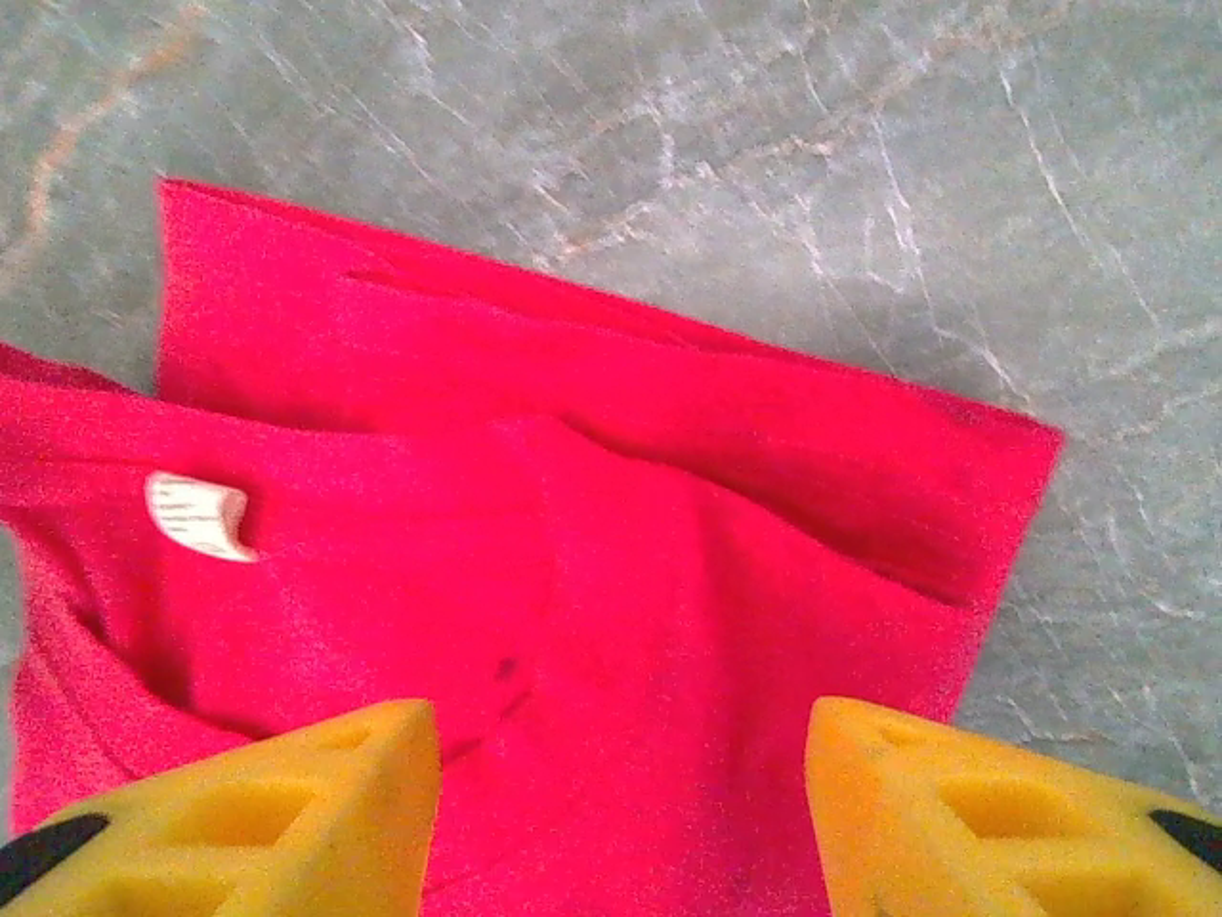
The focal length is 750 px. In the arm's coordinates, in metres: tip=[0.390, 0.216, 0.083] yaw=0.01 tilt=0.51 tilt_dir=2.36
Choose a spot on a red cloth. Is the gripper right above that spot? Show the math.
Red cloth: at (613, 526)
Spot straight below the gripper: (713, 622)
Offset right in the picture ≈ -0.019 m
Offset up in the picture ≈ 0.017 m
Picture right, in the arm's axes = (cos(yaw), sin(yaw)) = (cos(0.01), sin(0.01)) = (1.000, 0.010)
Picture up, in the arm's axes = (-sin(yaw), cos(yaw)) = (-0.010, 1.000)
Move = offset right × picture right + offset up × picture up = -0.019 × (1.000, 0.010) + 0.017 × (-0.010, 1.000) = (-0.019, 0.017) m
Goal = tip + move = (0.390, 0.216) + (-0.019, 0.017) = (0.371, 0.233) m
Distance to move = √((-0.019)² + 0.017²) = 0.025 m
Lined up (within 0.02 m)? 0.025 ≥ 0.02, so no
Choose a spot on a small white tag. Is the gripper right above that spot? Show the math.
Small white tag: at (197, 514)
Spot straight below the gripper: (713, 622)
Offset right in the picture ≈ -0.108 m
Offset up in the picture ≈ 0.016 m
Picture right, in the arm's axes = (cos(yaw), sin(yaw)) = (cos(0.01), sin(0.01)) = (1.000, 0.010)
Picture up, in the arm's axes = (-sin(yaw), cos(yaw)) = (-0.010, 1.000)
Move = offset right × picture right + offset up × picture up = -0.108 × (1.000, 0.010) + 0.016 × (-0.010, 1.000) = (-0.108, 0.015) m
Goal = tip + move = (0.390, 0.216) + (-0.108, 0.015) = (0.282, 0.231) m
Distance to move = √((-0.108)² + 0.015²) = 0.109 m
Lined up (within 0.02 m)? 0.109 ≥ 0.02, so no
